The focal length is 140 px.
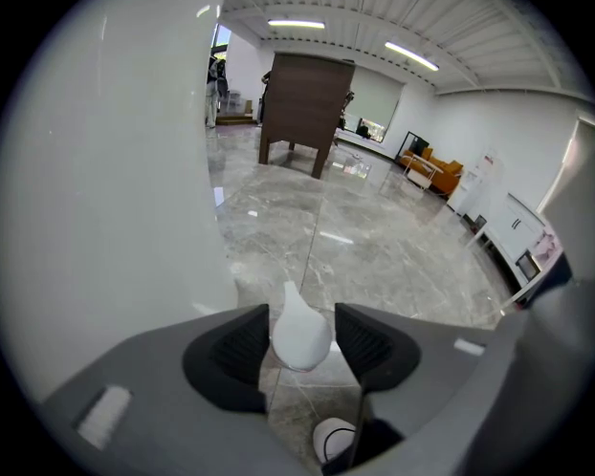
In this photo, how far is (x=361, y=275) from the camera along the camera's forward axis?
0.434 metres

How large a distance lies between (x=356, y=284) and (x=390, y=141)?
5250mm

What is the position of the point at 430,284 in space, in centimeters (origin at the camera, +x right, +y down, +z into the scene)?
(55.2, 19.6, 45.2)

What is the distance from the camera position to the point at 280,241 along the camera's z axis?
47.6 centimetres

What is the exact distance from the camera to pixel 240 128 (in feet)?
7.752

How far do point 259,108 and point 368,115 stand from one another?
3279 millimetres

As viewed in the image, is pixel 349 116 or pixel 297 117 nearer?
pixel 297 117

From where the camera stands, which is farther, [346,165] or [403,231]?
[346,165]

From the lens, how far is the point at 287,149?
1.445 metres

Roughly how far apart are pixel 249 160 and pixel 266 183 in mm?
432

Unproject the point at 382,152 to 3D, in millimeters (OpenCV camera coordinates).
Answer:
(2734, -2799, 3856)

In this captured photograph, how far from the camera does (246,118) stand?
3.543 metres

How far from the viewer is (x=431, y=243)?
691 mm

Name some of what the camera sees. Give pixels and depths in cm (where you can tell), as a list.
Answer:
- dark wooden desk (305, 112): 68.3 cm
- white bathtub (109, 183)

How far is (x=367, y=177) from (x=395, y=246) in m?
1.036

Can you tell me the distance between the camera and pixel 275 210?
59.1cm

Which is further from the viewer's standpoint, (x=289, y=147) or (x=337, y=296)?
(x=289, y=147)

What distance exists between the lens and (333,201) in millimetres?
755
